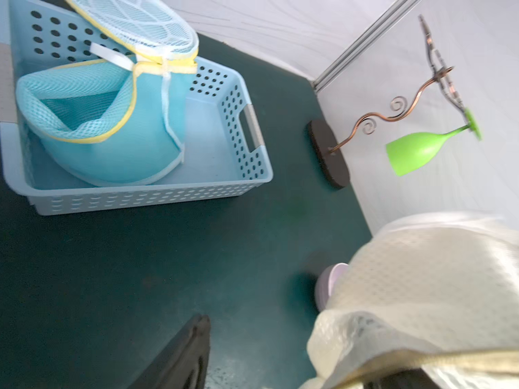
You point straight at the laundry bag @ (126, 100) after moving 17cm left and 6cm up.
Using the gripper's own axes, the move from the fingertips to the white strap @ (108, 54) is 19cm left, 11cm up and 23cm forward.
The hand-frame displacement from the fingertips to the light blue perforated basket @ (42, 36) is 28cm left, 12cm up and 25cm forward.
